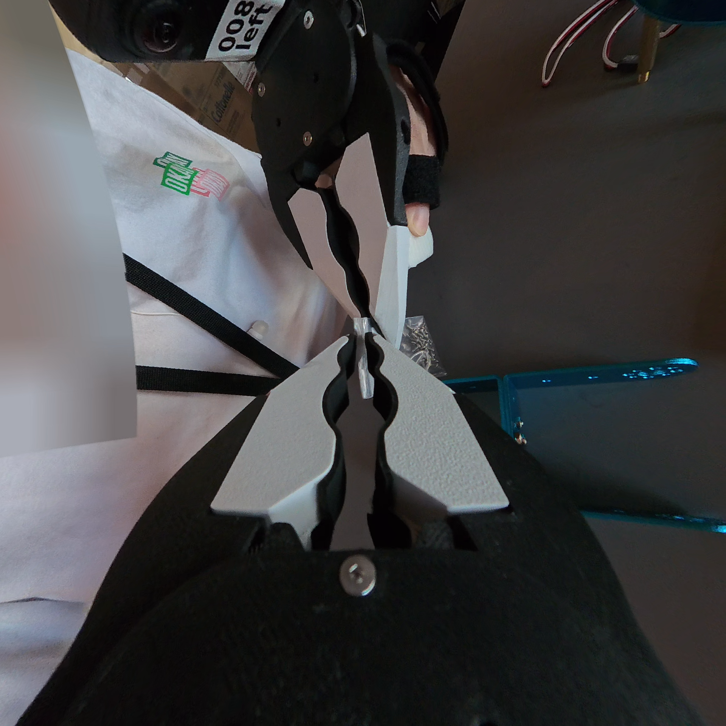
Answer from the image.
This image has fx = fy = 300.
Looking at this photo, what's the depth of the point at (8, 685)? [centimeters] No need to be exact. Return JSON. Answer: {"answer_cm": 17}
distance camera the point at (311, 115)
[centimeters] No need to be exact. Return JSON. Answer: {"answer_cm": 14}
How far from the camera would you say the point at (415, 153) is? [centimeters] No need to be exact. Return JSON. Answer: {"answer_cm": 17}
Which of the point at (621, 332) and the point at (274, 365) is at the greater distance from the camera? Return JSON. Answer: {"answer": "point at (274, 365)"}
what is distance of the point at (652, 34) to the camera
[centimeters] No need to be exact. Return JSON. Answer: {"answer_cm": 15}
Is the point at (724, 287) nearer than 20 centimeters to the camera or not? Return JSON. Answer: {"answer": true}
